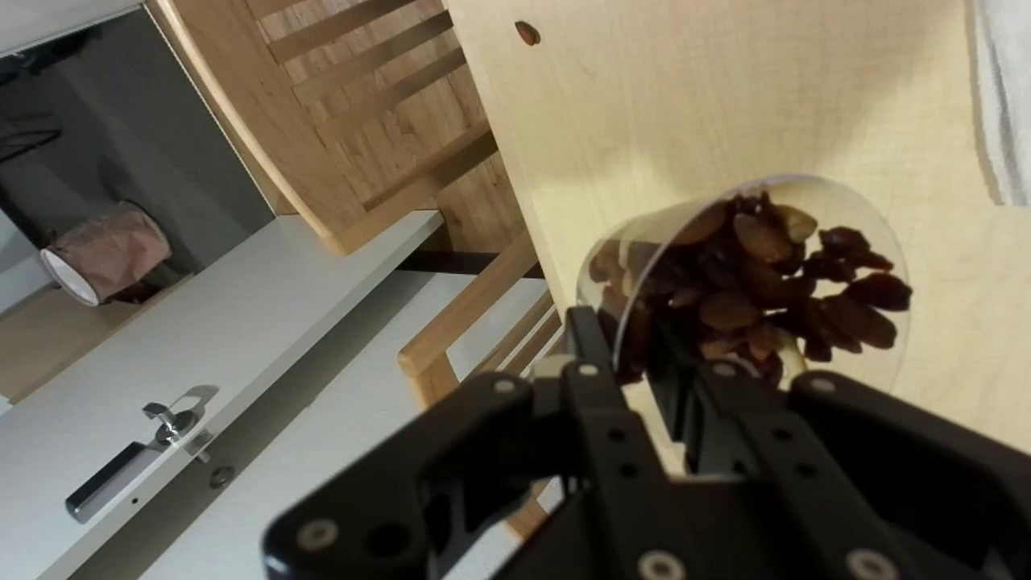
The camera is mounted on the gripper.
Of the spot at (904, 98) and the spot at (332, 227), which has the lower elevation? the spot at (904, 98)
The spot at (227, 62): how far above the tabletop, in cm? 9.3 cm
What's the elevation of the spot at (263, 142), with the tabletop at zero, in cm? 10.8 cm
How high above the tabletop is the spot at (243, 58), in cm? 7.7 cm
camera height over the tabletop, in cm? 42.4 cm
